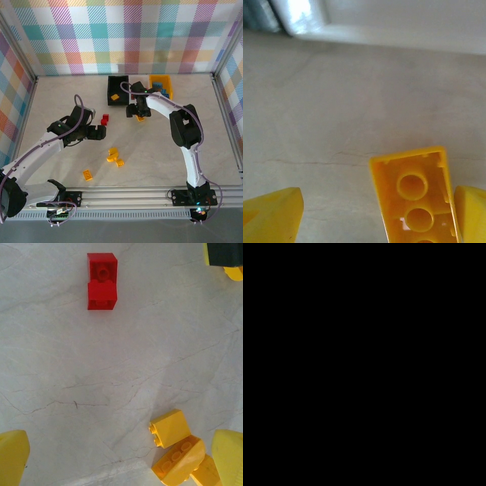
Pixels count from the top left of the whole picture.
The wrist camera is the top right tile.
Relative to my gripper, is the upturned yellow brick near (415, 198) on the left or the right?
Right.
